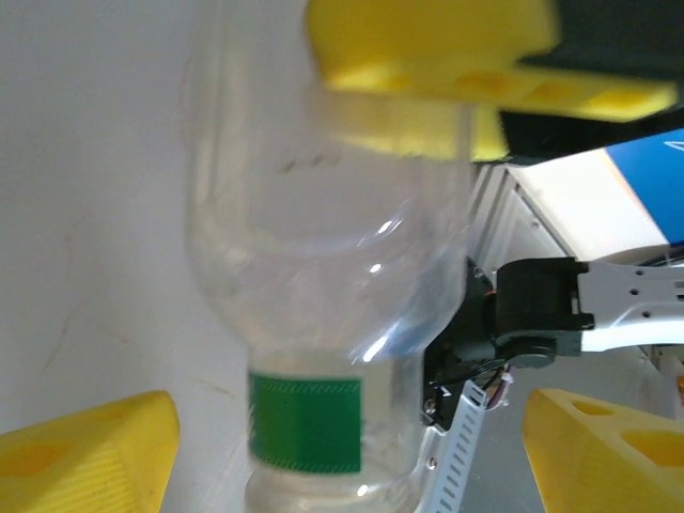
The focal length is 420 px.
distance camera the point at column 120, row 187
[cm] 29.7 cm
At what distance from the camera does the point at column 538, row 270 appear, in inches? 13.9 in
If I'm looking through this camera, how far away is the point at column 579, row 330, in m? 0.318 m
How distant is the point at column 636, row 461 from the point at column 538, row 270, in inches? 12.4 in
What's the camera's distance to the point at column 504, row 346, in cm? 36.2 cm
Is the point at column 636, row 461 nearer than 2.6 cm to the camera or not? No
